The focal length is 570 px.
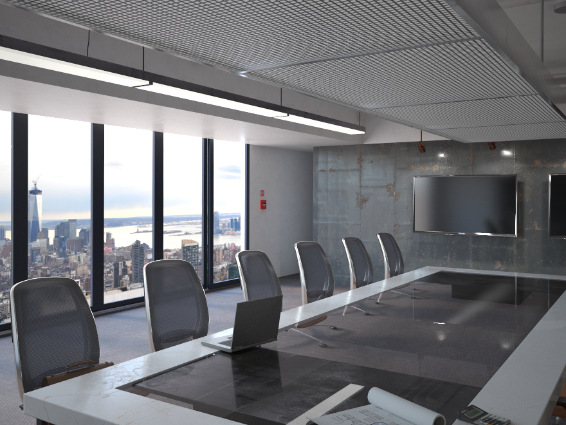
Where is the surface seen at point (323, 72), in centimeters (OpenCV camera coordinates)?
(23, -80, 326)

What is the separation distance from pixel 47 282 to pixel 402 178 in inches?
300

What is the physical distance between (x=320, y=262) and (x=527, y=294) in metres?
1.86

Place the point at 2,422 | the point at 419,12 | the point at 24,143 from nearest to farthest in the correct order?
the point at 419,12, the point at 2,422, the point at 24,143

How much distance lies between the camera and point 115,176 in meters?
7.87

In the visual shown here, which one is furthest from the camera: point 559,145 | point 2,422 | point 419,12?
point 559,145

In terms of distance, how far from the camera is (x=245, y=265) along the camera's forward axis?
4440mm

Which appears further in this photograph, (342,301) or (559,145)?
(559,145)

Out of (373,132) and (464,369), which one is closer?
(464,369)

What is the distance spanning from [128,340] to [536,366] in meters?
4.54

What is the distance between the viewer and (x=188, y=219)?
918cm

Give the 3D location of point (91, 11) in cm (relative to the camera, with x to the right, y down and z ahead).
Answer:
(-74, -77, 216)

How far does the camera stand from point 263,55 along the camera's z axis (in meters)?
2.85

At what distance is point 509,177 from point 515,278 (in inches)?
123

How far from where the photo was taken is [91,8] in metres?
2.13

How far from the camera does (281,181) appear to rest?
37.4 feet

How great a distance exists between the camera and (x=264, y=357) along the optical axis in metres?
3.05

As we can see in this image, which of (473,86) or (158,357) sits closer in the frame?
(158,357)

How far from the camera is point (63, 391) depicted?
2.48 m

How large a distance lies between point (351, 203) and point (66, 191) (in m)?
5.08

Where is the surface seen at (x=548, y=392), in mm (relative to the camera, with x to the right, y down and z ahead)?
(1161, 786, 2552)

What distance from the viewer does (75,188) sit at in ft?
24.0

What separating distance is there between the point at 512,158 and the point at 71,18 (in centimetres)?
797
